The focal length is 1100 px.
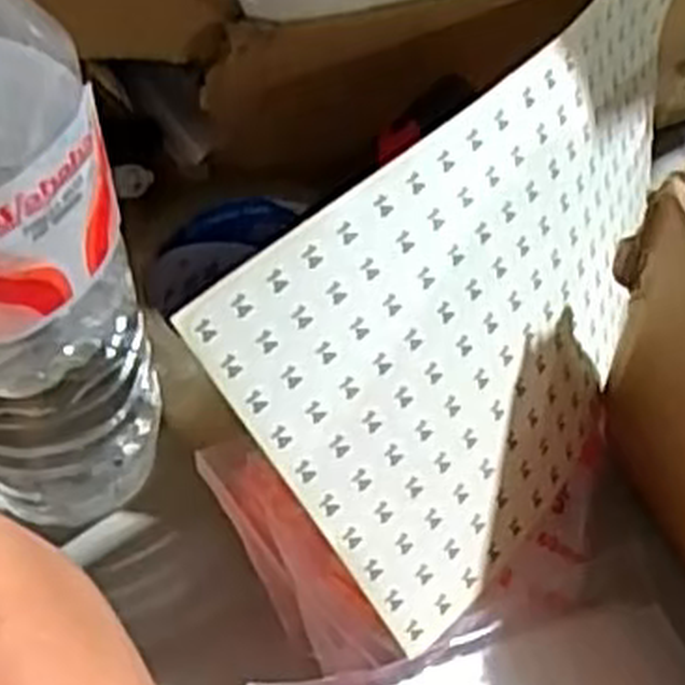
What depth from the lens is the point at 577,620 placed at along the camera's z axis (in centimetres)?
34.3

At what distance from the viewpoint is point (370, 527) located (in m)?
0.312

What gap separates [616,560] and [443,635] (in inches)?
2.91

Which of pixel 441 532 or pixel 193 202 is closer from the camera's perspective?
pixel 441 532

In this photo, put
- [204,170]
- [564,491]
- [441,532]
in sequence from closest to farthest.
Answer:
1. [441,532]
2. [564,491]
3. [204,170]

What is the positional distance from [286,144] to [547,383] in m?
0.128

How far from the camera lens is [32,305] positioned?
294 mm

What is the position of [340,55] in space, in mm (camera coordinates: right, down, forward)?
(0, -92, 365)

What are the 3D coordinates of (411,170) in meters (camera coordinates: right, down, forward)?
(0.020, -0.048, 0.315)

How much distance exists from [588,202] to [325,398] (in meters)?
0.121

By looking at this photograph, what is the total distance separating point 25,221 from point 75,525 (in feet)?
0.447

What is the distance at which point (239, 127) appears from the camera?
386mm

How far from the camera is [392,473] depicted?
0.315 meters

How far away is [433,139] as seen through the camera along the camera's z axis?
31.9 cm

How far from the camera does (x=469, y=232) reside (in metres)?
0.324

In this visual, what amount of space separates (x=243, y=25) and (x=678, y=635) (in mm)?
239

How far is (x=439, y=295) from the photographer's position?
0.320 metres

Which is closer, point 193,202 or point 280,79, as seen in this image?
point 280,79

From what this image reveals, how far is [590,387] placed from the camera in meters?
0.370

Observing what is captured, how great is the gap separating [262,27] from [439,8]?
0.191 ft

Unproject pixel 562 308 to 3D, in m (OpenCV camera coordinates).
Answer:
(0.071, -0.010, 0.352)

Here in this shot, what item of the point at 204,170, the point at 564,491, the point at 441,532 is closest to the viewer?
the point at 441,532

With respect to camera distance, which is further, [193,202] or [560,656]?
[193,202]
